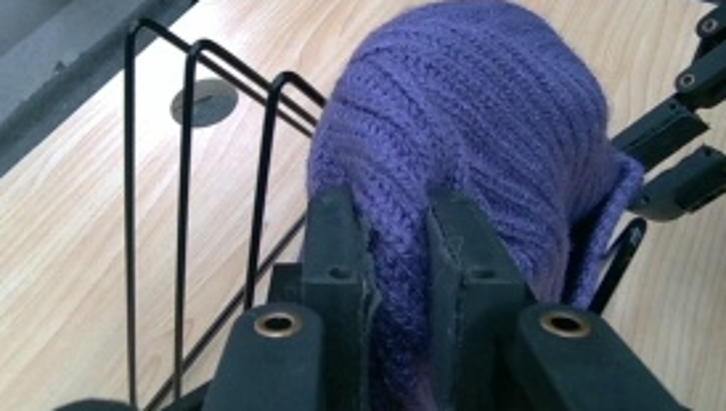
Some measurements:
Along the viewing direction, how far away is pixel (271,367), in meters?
0.063 meters
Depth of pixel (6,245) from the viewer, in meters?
0.345 meters
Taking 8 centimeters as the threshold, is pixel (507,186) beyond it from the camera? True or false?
true
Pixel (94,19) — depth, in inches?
57.3 inches
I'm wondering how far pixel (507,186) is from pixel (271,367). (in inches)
2.9 inches
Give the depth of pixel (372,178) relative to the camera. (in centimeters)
10.4 centimeters
